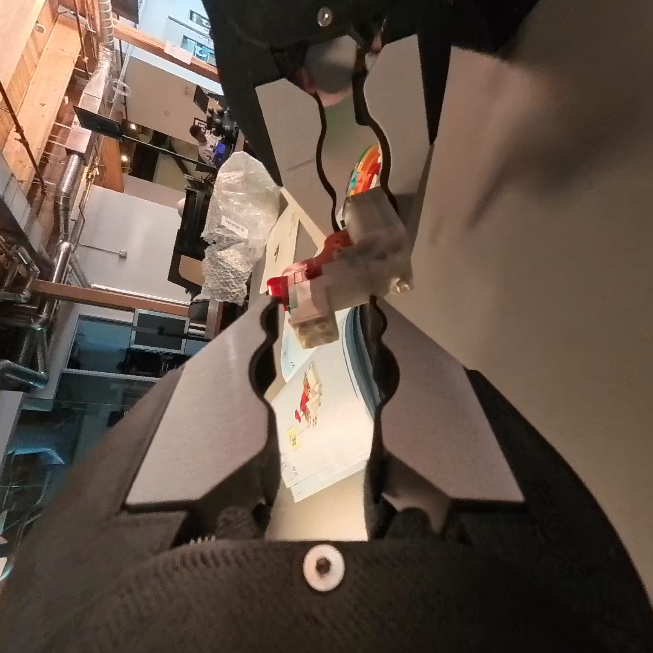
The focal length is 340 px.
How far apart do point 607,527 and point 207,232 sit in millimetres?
698

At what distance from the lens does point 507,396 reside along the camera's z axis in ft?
0.487

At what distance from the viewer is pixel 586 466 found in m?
0.117

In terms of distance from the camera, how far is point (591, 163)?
13.5 cm

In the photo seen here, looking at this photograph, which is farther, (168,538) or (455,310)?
(455,310)

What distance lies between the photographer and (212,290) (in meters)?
0.693

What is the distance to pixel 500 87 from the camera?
185mm

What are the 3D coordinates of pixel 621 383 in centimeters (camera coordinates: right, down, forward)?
(9.7, 1.8, 11.3)

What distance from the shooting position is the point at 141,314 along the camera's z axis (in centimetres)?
203.7

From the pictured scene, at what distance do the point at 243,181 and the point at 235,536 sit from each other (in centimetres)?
58.1

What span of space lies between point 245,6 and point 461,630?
0.623 ft

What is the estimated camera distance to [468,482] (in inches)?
2.58

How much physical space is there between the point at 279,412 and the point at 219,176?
0.429m

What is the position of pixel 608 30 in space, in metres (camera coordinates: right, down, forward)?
(0.111, -0.118, 0.138)

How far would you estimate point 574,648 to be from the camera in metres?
0.042

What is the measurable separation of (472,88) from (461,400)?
207 millimetres

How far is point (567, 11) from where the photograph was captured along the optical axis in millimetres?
157

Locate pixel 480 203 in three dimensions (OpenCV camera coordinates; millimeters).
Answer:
(82, -66, 184)

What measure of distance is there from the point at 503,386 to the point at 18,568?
0.525ft
